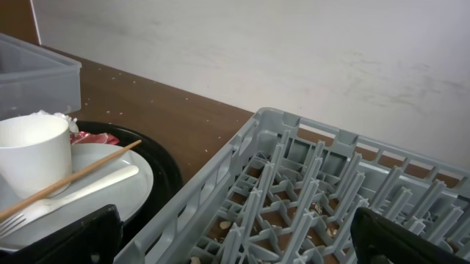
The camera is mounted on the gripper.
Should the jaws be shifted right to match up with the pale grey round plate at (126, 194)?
No.
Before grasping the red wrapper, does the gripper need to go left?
Yes.
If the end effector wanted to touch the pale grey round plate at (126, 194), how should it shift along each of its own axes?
Left 14.4 cm, then down 13.8 cm, then forward 18.1 cm.
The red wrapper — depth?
39.7 cm.
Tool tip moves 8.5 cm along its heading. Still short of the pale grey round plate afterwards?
Yes.
